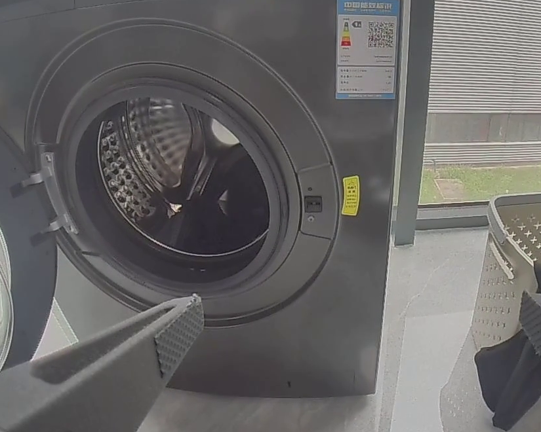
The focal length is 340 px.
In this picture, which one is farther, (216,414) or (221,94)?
(216,414)

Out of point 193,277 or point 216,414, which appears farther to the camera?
point 216,414

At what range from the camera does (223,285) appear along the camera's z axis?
0.53 metres

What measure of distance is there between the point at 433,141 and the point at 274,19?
84.3 centimetres

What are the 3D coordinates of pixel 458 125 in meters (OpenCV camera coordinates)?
(0.585, -0.269, 0.937)

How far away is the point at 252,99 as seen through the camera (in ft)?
1.22

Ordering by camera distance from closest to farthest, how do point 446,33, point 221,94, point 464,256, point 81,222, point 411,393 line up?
point 221,94 < point 81,222 < point 411,393 < point 446,33 < point 464,256

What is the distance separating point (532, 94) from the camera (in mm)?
830

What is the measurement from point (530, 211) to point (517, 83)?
513 millimetres

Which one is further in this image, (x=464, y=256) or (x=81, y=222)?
(x=464, y=256)

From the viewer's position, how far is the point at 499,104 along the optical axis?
0.87 metres

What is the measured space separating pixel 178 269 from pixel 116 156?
0.22m

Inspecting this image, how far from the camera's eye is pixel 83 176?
1.606 feet

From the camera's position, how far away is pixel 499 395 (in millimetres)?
503

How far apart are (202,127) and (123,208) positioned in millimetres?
203

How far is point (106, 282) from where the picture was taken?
0.58 meters

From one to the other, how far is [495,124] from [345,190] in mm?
845

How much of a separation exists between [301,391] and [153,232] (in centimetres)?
40.3

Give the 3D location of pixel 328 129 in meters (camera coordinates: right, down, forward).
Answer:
(0.064, -0.096, 0.369)

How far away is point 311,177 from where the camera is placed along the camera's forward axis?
0.41m

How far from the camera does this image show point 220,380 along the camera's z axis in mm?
668

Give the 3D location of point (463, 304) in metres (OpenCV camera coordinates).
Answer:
(0.486, 0.255, 0.813)

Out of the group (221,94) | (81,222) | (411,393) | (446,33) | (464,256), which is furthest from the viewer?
(464,256)
